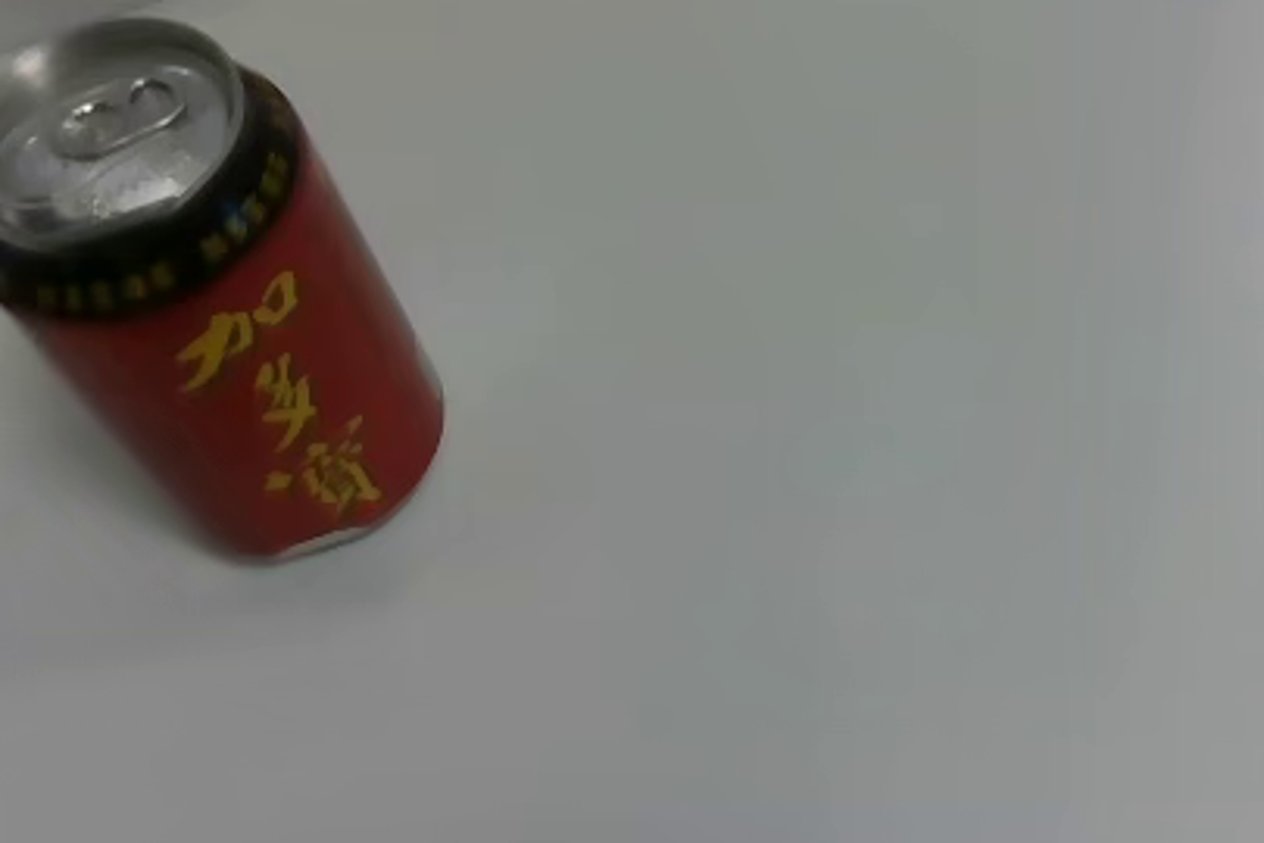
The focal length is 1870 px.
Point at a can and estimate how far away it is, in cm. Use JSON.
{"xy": [160, 226], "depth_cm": 33.7}
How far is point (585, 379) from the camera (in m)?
0.44
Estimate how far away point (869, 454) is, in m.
0.42
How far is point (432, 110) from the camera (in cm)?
50.3
